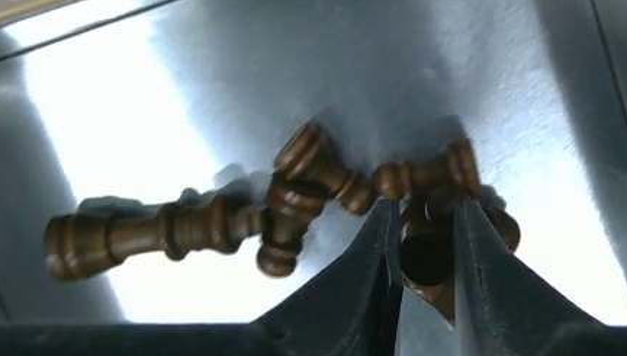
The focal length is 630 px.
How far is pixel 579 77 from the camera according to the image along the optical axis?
0.166 m

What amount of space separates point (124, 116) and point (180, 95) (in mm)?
16

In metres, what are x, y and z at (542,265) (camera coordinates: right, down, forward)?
(0.067, 0.026, 0.178)

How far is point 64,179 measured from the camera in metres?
0.186

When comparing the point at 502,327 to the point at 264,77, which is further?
the point at 264,77

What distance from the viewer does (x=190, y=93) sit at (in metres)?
0.178

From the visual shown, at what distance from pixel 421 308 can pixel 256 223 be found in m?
0.055

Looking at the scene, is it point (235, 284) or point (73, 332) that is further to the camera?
point (235, 284)

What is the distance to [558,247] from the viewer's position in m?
0.176

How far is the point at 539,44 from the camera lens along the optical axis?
166 millimetres

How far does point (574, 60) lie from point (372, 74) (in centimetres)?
5.7

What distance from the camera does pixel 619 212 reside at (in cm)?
17.2

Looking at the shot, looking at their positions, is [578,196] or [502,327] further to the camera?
[578,196]

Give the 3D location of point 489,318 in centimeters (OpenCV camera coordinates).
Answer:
(2.2, 1.8, 7.7)

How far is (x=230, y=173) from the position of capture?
0.597 ft

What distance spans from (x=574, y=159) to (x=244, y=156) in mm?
93

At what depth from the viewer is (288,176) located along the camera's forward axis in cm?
17.1

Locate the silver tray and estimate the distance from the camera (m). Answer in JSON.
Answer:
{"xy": [171, 22], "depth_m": 0.175}
